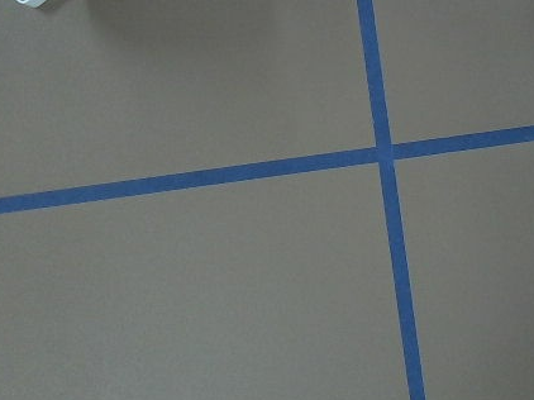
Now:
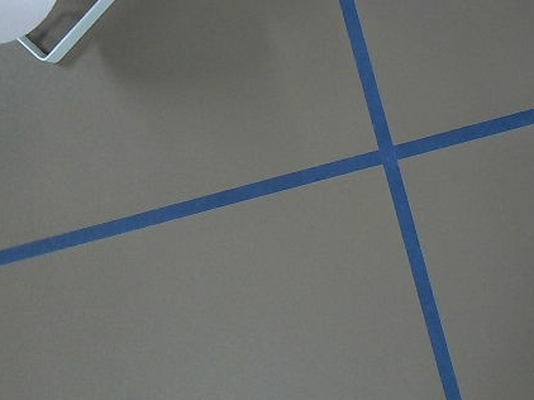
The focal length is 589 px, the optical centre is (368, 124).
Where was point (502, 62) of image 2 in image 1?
[515, 72]
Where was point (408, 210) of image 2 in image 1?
[397, 213]
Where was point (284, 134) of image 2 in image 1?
[277, 118]
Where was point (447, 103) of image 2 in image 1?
[453, 107]
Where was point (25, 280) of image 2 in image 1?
out of view
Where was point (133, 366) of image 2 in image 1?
[85, 343]
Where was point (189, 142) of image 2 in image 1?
[174, 113]
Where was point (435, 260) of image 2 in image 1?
[419, 267]
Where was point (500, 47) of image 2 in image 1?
[515, 56]
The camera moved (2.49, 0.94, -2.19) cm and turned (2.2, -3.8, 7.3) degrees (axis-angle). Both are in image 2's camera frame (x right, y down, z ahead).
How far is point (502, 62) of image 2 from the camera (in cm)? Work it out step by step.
Same point in image 1: (515, 72)
Lens distortion: small
Without the rotation = (515, 72) rotated by (-2.2, 3.8, -7.3) degrees = (550, 73)
Disparity in x = 550 - 502 = 48 px
Pixels from centre = 550 - 368 = 182 px
Depth = (focal length · move right - pixels from centre · move ahead) / disparity = (589 · 2.49 - 182 · (-2.19)) / 48 = (1466.61 - (-398.58)) / 48 = 1865.19 / 48 = 38.9 cm
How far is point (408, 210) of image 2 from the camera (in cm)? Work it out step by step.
Same point in image 1: (397, 213)
Lens distortion: small
Without the rotation = (397, 213) rotated by (-2.2, 3.8, -7.3) degrees = (449, 230)
Disparity in x = 449 - 408 = 41 px
Pixels from centre = 449 - 368 = 81 px
Depth = (focal length · move right - pixels from centre · move ahead) / disparity = (589 · 2.49 - 81 · (-2.19)) / 41 = (1466.61 - (-177.39)) / 41 = 1644 / 41 = 40.1 cm
